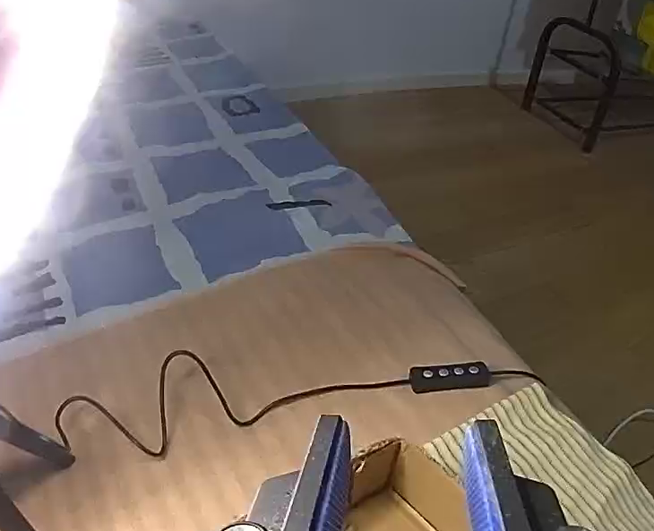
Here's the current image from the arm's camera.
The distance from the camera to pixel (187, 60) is 108.7 centimetres.
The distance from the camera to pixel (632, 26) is 173.8 centimetres.
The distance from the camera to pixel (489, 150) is 155.2 centimetres.
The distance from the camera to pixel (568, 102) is 192.0 centimetres.
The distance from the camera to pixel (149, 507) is 35.8 centimetres.
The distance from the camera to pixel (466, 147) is 154.8 centimetres.
